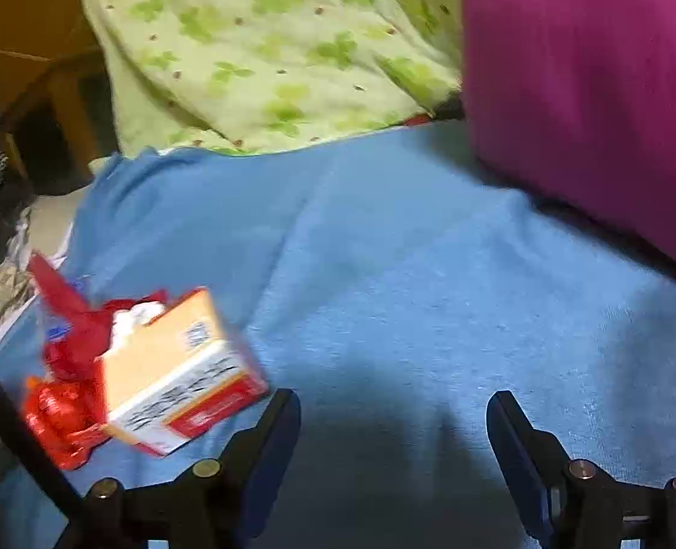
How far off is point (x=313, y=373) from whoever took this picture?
It's roughly 20.4 cm from the lens.
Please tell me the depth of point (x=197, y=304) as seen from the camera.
Approximately 17.9 cm.
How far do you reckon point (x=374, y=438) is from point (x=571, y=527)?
That's roughly 12.1 cm.
